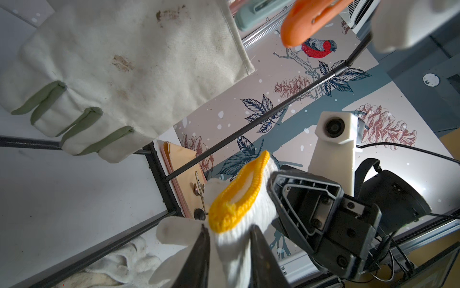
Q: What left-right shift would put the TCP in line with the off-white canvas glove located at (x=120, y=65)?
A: Left 11.0 centimeters
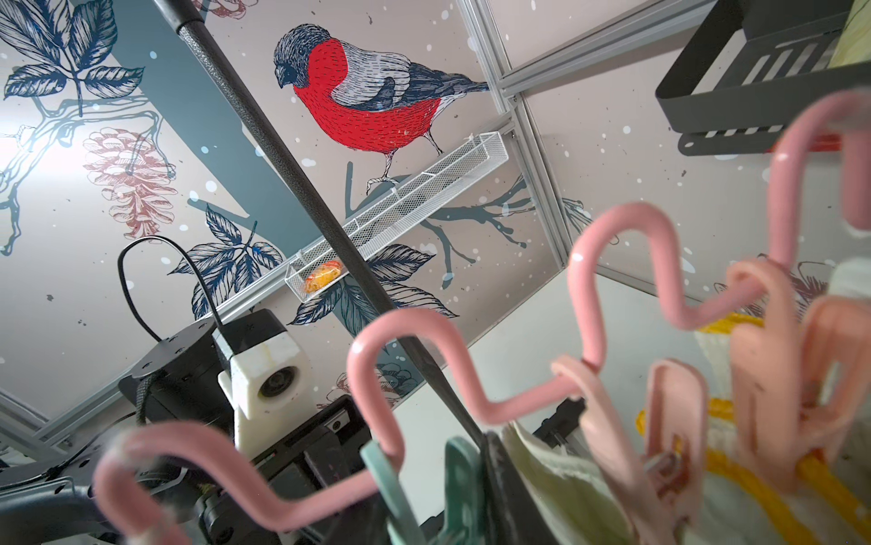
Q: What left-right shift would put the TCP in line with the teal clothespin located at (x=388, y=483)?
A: Left 1.2 centimeters
